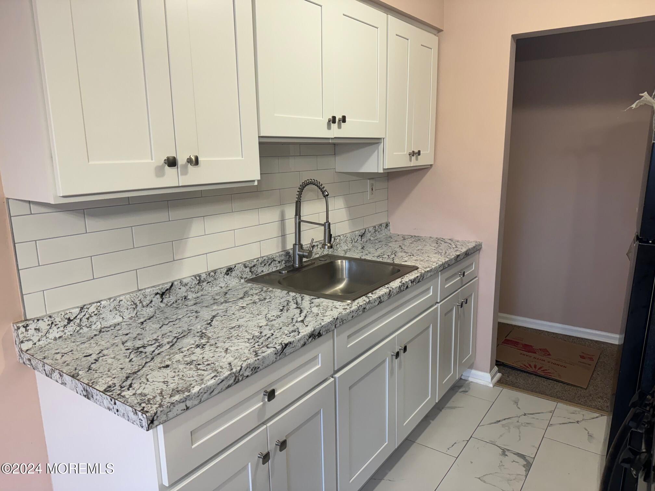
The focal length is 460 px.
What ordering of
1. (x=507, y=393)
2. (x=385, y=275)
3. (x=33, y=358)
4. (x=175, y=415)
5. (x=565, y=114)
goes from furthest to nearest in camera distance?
(x=565, y=114) → (x=507, y=393) → (x=385, y=275) → (x=33, y=358) → (x=175, y=415)

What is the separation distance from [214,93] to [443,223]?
1.84m

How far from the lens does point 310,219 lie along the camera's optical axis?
236cm

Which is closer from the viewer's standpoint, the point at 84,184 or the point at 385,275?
the point at 84,184

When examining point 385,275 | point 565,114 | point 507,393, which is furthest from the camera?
point 565,114

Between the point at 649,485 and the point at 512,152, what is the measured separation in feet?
9.63

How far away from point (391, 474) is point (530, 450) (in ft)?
2.38

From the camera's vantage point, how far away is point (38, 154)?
1119 millimetres

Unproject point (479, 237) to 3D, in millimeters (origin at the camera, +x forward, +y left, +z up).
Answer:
(2752, -915, 50)

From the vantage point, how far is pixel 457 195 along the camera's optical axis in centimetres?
279

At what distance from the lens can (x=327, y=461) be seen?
5.20 ft

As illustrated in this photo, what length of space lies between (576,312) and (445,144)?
5.98ft

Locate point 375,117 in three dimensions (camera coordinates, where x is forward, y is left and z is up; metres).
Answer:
(2.22, -0.23, 0.62)

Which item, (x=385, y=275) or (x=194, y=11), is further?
(x=385, y=275)

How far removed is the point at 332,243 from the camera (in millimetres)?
2506

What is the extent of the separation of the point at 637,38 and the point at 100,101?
3.34 m

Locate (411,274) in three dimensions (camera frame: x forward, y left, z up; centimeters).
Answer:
(203, -38, -13)

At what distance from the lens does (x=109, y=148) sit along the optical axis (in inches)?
46.6

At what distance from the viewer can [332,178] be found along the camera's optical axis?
250cm

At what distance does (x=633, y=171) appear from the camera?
10.3 ft

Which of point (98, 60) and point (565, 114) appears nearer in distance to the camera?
point (98, 60)

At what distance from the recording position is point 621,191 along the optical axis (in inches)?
126

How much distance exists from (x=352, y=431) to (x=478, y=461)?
848 millimetres
